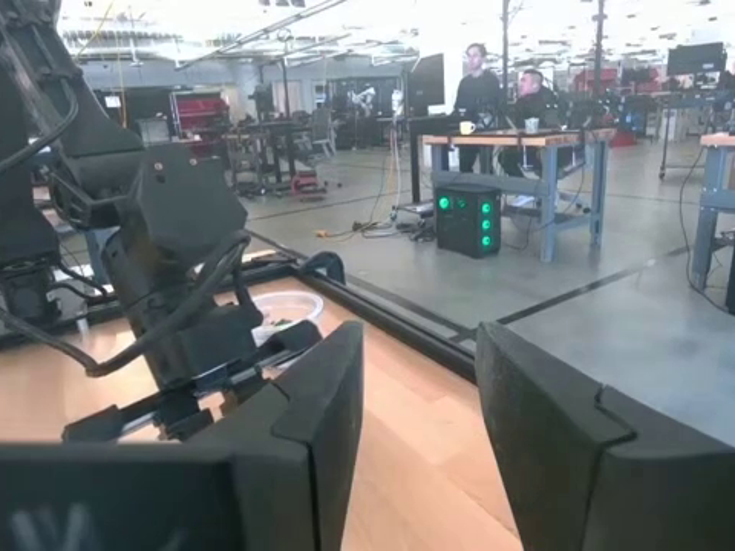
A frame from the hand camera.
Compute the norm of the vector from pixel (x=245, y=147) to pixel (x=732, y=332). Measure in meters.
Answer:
4.17 m
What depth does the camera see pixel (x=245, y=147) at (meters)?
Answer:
4.87 m
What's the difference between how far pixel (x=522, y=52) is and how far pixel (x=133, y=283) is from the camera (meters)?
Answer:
3.60 m
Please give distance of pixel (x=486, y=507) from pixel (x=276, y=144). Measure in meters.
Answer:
4.87 m
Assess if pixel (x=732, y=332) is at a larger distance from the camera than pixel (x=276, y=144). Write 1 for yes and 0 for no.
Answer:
0
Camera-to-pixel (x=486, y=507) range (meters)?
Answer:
0.32 m
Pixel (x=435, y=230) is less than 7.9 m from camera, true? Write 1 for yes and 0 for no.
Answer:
1
